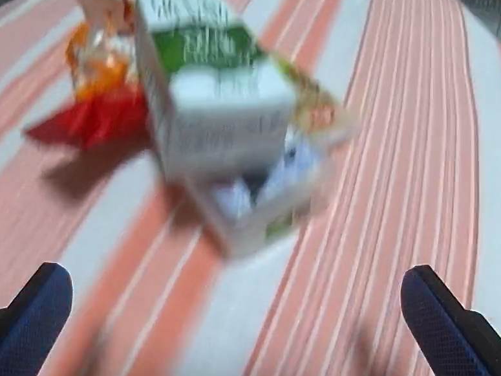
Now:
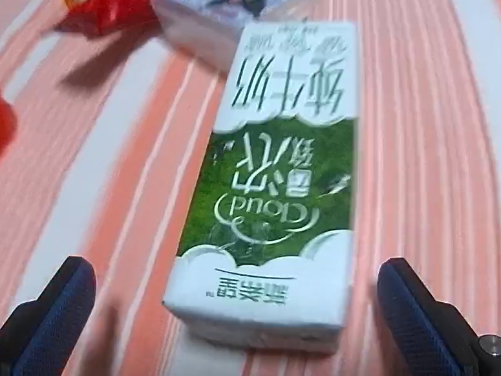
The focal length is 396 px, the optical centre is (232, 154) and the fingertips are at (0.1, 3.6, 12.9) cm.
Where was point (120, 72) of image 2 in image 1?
[103, 188]
